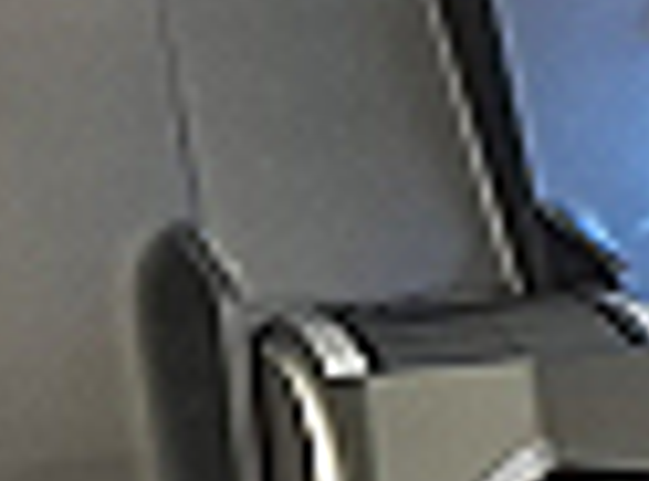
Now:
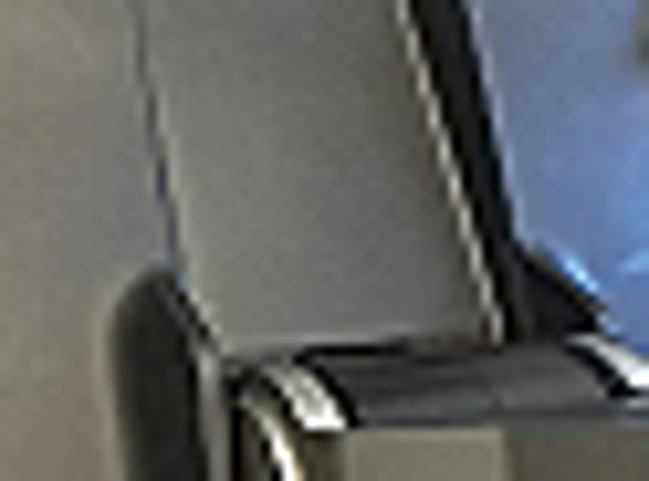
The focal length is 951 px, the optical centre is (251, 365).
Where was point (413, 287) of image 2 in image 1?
[432, 247]
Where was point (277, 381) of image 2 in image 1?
[298, 327]
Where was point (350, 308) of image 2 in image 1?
[369, 265]
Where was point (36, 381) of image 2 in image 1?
[60, 332]
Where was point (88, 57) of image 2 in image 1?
[111, 10]
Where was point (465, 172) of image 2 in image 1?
[486, 140]
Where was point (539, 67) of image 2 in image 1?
[559, 26]
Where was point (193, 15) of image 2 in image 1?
out of view
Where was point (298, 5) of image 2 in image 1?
out of view
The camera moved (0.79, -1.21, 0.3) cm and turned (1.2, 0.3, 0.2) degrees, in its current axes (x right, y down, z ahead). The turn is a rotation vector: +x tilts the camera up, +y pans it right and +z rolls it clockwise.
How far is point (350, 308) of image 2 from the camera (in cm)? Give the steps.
Same point in image 1: (369, 265)
Lens distortion: small
Corrected for the turn = (369, 265) rotated by (-1.2, -0.3, -0.2) degrees = (363, 285)
Disparity in y = 285 − 308 = -23 px
Pixels from centre = 285 − 365 = -80 px
Depth = (focal length × move down − pixels from centre × move ahead) / disparity = (951 × (-1.21) − (-80) × 0.3) / (-23) = (-1150.71 − (-24)) / (-23) = -1126.71 / (-23) = 49.0 cm
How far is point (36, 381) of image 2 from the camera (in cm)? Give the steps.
Same point in image 1: (60, 332)
Lens distortion: small
Corrected for the turn = (60, 332) rotated by (-1.2, -0.3, -0.2) degrees = (55, 353)
Disparity in y = 353 − 381 = -28 px
Pixels from centre = 353 − 365 = -12 px
Depth = (focal length × move down − pixels from centre × move ahead) / disparity = (951 × (-1.21) − (-12) × 0.3) / (-28) = (-1150.71 − (-3.6)) / (-28) = -1147.11 / (-28) = 41.0 cm
